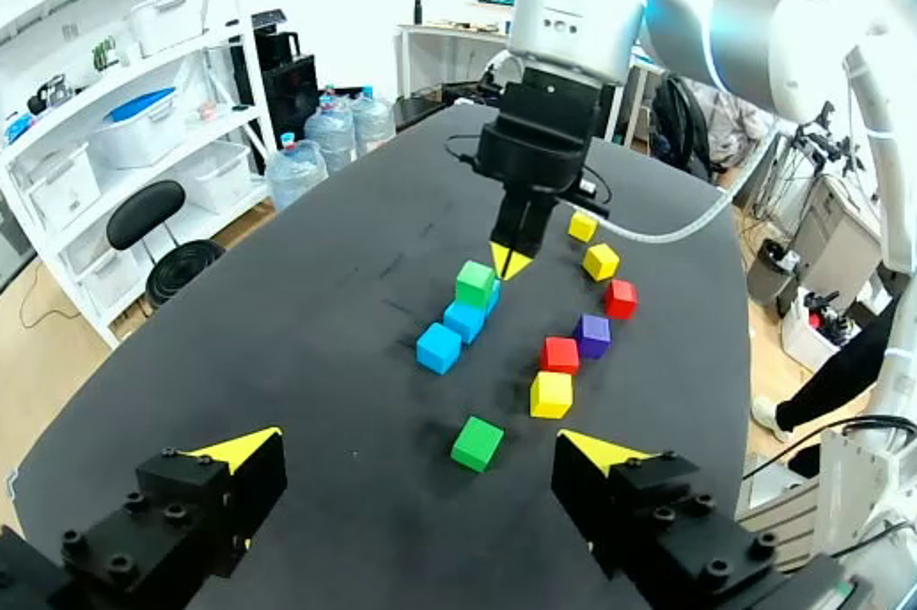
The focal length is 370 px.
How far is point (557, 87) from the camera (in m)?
0.223
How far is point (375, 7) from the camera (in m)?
2.076
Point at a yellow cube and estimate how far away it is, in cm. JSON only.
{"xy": [552, 389], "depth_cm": 29.6}
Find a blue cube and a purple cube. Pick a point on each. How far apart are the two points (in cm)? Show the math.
Blue cube: at (438, 348), depth ≈ 32.8 cm
Purple cube: at (591, 334), depth ≈ 33.2 cm
Gap in the image plane ≈ 14.9 cm
Depth gap = 33.2 - 32.8 = 0.4 cm
Straight-line distance = sqrt(gap in the image plane^2 + depth gap^2) = sqrt(14.9^2 + 0.4^2) = 14.9 cm
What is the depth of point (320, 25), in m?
1.869
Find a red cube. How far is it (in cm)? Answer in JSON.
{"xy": [561, 351], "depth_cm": 32.1}
